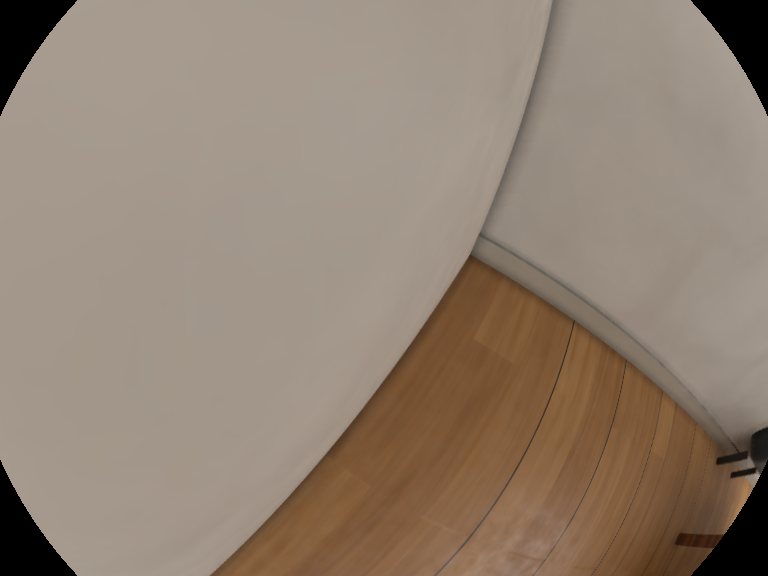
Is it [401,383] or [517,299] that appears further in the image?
[517,299]

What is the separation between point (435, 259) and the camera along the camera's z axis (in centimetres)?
31.2

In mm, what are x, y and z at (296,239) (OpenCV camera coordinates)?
(-30, -17, 82)

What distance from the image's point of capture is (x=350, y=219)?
104 millimetres

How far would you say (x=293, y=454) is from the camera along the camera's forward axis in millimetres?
238

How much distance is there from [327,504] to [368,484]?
0.365 feet

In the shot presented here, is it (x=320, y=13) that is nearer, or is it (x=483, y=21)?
(x=320, y=13)

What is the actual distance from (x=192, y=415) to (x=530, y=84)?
568 millimetres

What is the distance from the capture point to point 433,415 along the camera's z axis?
0.53 metres

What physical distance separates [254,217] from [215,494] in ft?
0.66

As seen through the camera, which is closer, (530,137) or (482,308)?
(530,137)

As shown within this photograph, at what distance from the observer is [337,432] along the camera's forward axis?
0.43 meters

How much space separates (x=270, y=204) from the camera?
0.210ft

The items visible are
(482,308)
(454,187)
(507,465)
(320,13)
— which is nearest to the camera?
(320,13)

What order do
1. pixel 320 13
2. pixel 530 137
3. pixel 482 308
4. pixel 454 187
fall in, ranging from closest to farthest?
pixel 320 13
pixel 454 187
pixel 530 137
pixel 482 308

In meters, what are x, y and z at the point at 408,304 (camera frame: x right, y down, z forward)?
(0.031, 0.021, 0.315)

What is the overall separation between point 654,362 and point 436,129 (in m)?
0.99

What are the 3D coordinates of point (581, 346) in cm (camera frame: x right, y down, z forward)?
(60.4, 17.9, 59.6)

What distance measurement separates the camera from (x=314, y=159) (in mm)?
68

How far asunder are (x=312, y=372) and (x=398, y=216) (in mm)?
115

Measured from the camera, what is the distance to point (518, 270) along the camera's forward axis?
2.207 ft

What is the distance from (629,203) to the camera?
326mm

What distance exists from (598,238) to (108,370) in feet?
2.34
